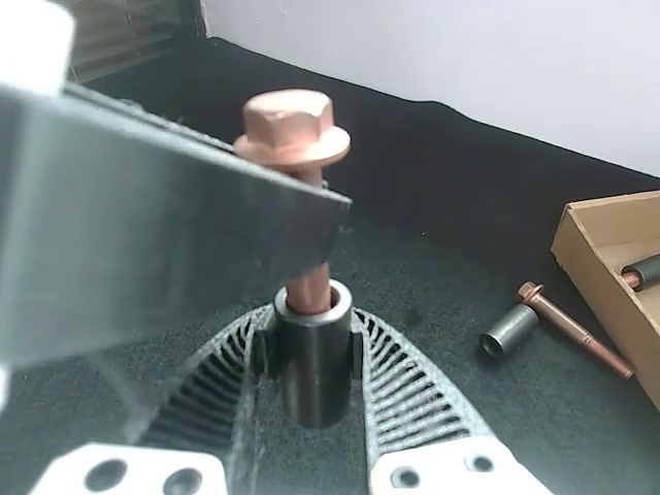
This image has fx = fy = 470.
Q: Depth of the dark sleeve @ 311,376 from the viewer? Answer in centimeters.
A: about 12.2 cm
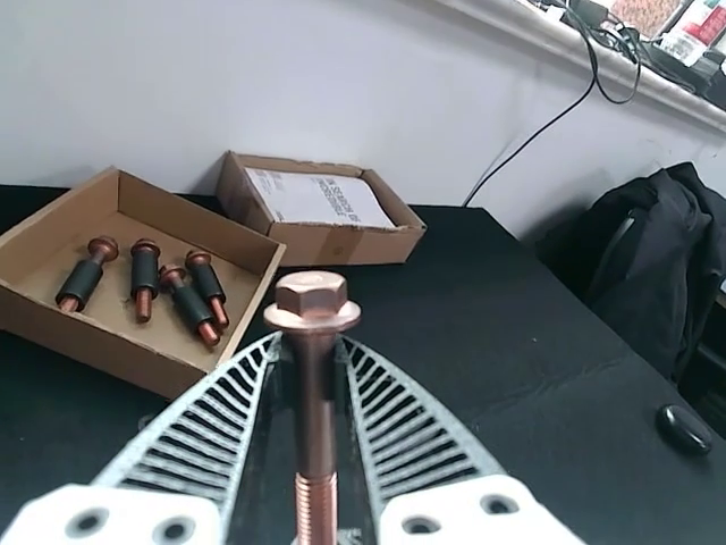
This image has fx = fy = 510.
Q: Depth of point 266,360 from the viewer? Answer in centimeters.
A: about 12.3 cm
